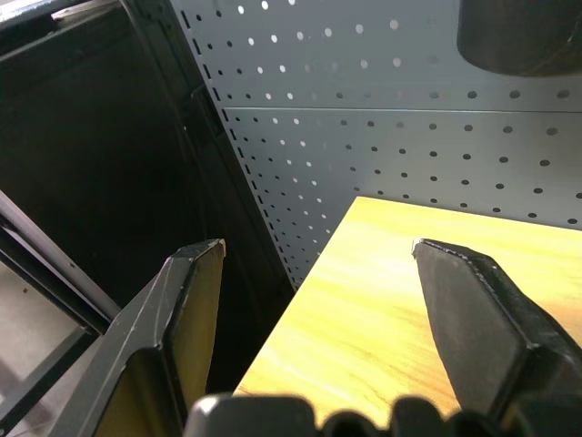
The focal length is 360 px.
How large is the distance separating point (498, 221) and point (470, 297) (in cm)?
28.2

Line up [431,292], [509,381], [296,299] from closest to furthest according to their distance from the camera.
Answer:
[509,381] → [431,292] → [296,299]

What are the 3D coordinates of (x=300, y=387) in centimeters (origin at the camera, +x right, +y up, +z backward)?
(0.7, -12.3, -26.6)

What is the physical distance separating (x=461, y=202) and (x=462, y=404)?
30.9cm

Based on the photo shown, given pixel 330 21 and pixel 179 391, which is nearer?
pixel 179 391

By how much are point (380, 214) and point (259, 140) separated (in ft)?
0.614

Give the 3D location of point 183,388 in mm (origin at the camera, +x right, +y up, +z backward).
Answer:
(-20, -31, -67)

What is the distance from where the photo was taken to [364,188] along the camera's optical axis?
0.418m

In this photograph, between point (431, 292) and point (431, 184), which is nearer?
point (431, 292)

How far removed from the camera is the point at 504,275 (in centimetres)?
7.5

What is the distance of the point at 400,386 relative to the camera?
0.246 m

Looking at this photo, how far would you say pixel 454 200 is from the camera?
35.5 centimetres

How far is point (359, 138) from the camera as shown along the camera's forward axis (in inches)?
14.50

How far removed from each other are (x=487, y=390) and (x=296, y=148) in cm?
38.7

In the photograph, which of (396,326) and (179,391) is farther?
(396,326)

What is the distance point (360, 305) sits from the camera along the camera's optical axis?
303 millimetres

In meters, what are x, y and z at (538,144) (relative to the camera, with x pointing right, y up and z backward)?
(0.191, 0.059, -0.274)

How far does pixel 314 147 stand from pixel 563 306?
274 mm

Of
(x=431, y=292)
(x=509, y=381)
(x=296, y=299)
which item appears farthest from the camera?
(x=296, y=299)

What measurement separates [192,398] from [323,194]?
0.412m

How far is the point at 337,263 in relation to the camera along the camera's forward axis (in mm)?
344

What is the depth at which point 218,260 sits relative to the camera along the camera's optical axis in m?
0.099

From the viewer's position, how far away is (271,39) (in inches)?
13.25
